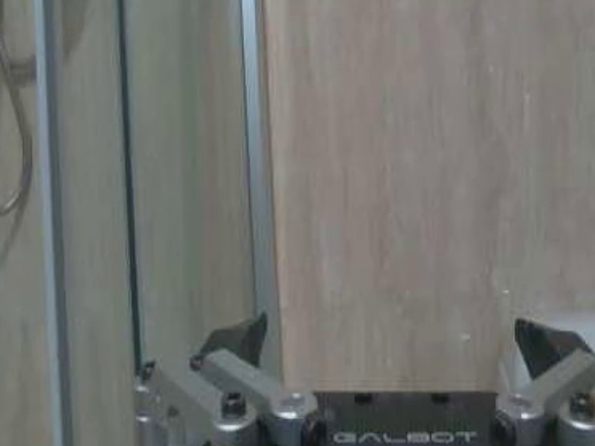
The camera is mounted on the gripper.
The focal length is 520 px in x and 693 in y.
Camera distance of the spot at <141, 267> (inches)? 20.3 inches.
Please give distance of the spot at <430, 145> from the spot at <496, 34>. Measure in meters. 0.171 meters.
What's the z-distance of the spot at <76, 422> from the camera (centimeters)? 43.5 centimeters.
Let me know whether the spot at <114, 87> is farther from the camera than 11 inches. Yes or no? Yes.
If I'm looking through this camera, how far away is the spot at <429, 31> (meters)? 0.808 meters.
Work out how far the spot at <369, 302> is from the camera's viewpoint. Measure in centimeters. 82.0 centimeters.
